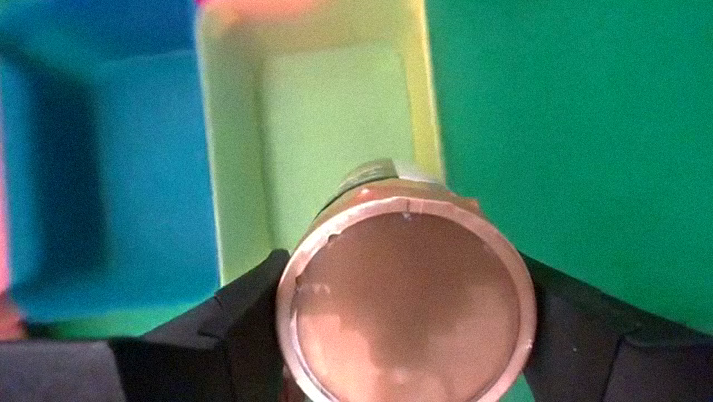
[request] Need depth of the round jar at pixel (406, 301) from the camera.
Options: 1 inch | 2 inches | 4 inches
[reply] 4 inches
